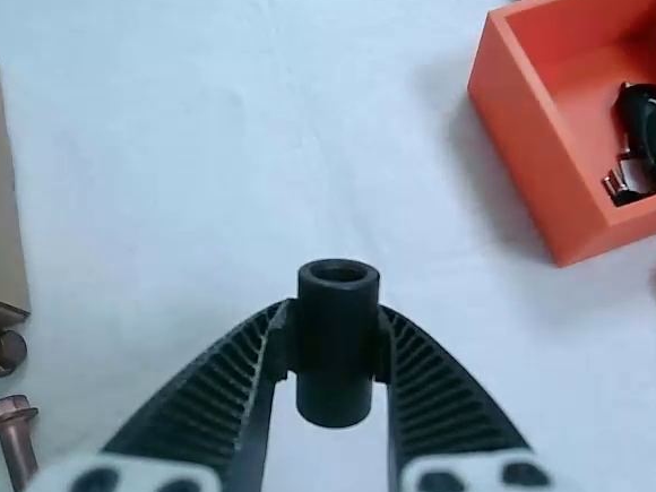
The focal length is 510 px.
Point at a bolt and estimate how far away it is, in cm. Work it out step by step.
Pixel: (2, 350)
Opposite edges: (2, 331), (2, 376)
Size in pixels = 376 − 331 = 45 px
Physical size ≈ 1.8 cm
Depth = focal length × physical size / size in pixels = 510 × 1.8 / 45 = 20.4 cm
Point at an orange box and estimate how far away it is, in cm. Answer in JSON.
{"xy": [558, 53], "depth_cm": 25.1}
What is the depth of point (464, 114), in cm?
25.5
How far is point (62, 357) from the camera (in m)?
0.222
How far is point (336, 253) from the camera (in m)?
0.232
